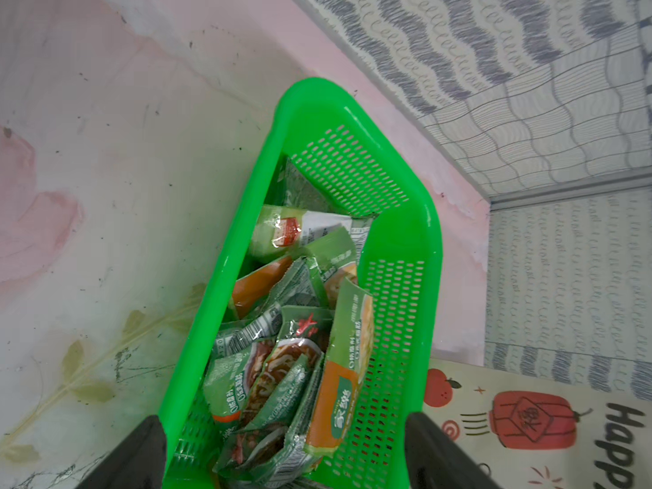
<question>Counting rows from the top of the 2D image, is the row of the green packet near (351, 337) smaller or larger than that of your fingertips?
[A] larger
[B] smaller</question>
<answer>[B]</answer>
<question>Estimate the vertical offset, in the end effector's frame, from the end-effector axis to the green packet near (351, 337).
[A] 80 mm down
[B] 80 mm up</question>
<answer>[A]</answer>
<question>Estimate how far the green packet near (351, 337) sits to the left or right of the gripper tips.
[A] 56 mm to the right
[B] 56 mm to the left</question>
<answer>[A]</answer>
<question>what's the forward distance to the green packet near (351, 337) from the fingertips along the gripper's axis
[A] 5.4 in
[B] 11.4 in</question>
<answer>[A]</answer>
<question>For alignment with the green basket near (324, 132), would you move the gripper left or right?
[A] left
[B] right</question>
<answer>[B]</answer>
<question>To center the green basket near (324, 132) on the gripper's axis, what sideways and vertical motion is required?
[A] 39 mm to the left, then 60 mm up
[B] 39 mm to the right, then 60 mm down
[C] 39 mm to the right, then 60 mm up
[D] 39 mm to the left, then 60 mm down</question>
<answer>[C]</answer>
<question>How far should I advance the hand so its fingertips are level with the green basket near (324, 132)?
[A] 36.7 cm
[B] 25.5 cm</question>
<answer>[B]</answer>
